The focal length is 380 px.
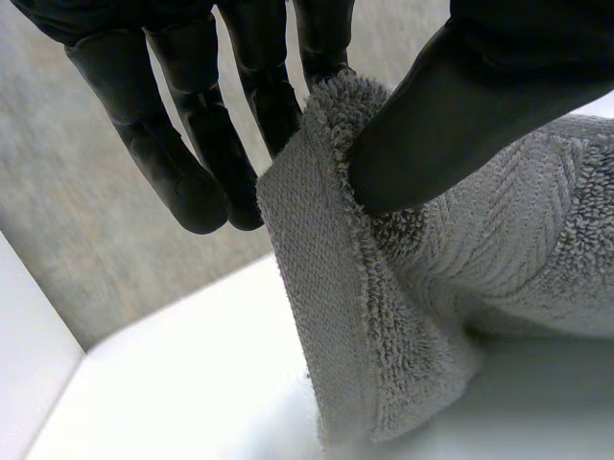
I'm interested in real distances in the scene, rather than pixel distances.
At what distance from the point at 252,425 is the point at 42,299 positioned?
45.0 centimetres

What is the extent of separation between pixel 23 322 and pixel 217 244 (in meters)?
0.284

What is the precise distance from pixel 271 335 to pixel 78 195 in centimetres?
39.2

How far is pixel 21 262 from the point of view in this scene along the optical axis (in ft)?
1.836

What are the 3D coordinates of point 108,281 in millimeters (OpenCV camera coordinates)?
(-320, 77, 602)

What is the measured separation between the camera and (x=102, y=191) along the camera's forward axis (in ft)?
1.889

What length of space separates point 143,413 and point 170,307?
0.273m

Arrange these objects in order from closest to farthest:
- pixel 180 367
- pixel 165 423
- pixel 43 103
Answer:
pixel 165 423
pixel 180 367
pixel 43 103

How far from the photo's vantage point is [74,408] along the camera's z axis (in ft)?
1.406

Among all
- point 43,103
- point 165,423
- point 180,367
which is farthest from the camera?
point 43,103

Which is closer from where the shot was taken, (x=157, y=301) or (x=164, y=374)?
(x=164, y=374)

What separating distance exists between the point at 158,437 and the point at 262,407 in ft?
0.323

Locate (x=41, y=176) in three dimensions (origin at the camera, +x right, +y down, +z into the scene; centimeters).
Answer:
(-39.1, -8.3, 54.8)

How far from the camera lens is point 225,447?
0.276 meters

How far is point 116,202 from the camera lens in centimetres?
58.5

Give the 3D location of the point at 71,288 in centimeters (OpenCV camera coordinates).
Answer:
(-37.2, 8.8, 58.7)

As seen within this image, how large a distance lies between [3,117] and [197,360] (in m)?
0.443

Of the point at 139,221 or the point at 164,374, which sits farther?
the point at 139,221

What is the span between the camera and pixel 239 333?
431 mm

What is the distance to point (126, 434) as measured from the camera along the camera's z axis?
341mm

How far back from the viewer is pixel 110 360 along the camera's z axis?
0.514 meters

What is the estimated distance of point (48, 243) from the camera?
56.7 cm

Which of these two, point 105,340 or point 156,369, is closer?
point 156,369
